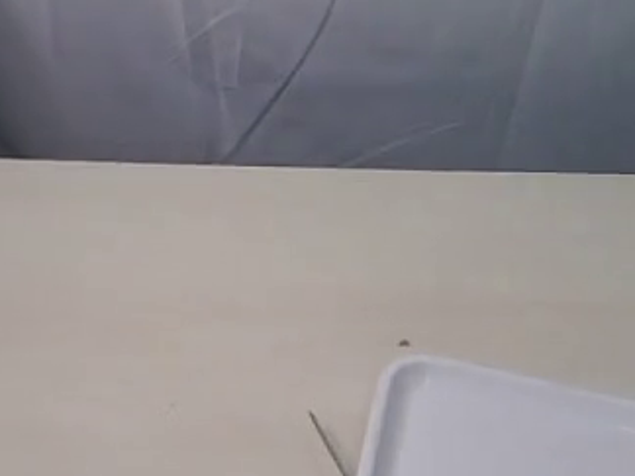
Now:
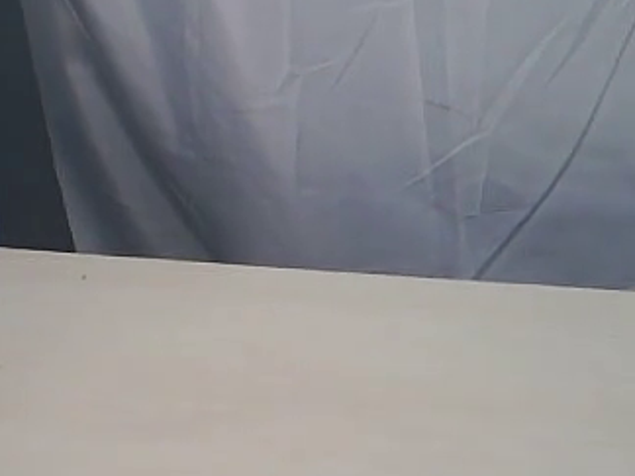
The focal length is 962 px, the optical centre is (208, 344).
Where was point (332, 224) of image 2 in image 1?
[95, 97]
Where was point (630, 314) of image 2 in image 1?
[364, 199]
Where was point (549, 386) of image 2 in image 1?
[288, 286]
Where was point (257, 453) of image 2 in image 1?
[18, 384]
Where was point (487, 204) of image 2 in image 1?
[244, 76]
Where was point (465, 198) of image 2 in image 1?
[223, 70]
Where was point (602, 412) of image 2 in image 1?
[331, 309]
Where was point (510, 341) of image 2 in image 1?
[257, 238]
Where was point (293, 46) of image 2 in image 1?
out of view
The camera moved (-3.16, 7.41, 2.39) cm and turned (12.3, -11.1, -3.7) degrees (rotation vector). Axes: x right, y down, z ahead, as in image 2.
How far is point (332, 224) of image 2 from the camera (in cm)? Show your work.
Same point in image 1: (95, 97)
Lens distortion: small
With the camera's turn undone = (95, 97) rotated by (-12.3, 11.1, 3.7) degrees = (292, 309)
Disparity in y = 309 - 224 = 85 px
Pixels from centre = 309 - 344 = -35 px
Depth = (focal length · move down - pixels from centre · move ahead) / disparity = (962 · 7.41 - (-35) · 2.39) / 85 = (7128.42 - (-83.65)) / 85 = 7212.07 / 85 = 84.8 cm
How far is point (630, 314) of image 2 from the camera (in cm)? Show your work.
Same point in image 1: (364, 199)
Lens distortion: small
With the camera's turn undone = (364, 199) rotated by (-12.3, 11.1, 3.7) degrees = (565, 422)
Disparity in y = 422 - 314 = 108 px
Pixels from centre = 422 - 344 = 78 px
Depth = (focal length · move down - pixels from centre · move ahead) / disparity = (962 · 7.41 - 78 · 2.39) / 108 = (7128.42 - 186.42) / 108 = 6942 / 108 = 64.3 cm
